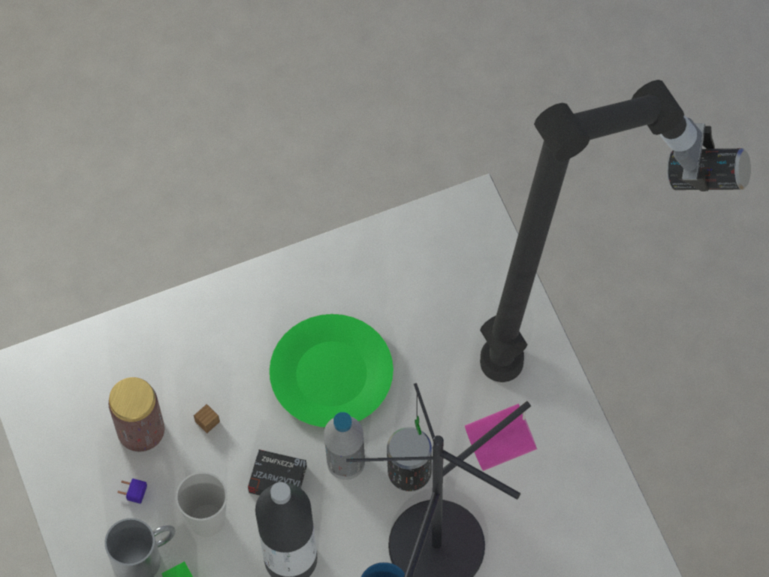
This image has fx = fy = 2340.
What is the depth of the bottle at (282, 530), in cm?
364.0
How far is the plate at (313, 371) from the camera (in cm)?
398.2
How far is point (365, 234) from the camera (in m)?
4.121
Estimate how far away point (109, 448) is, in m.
3.952
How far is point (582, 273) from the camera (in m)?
4.979
